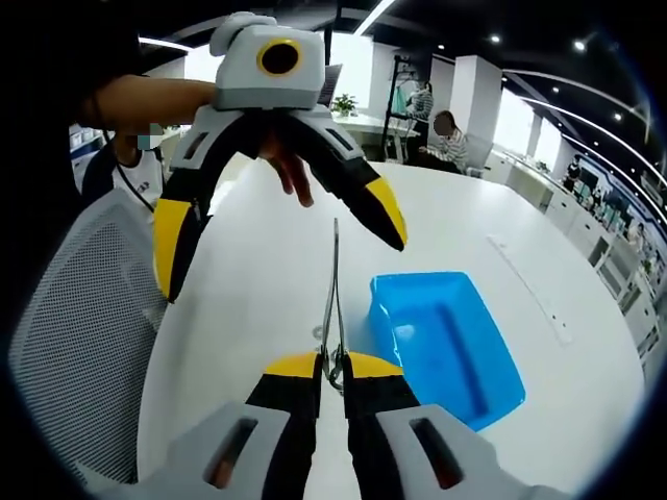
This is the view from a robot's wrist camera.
Where along the depth axis is the blue container at 448,345, counting from the camera? Report lengths in m.
0.209
I'd like the distance from the camera to point 482,151. Report lengths in m.
1.870
Please give distance of the blue container at 448,345 from point 491,134. Report lengths in m.
4.663
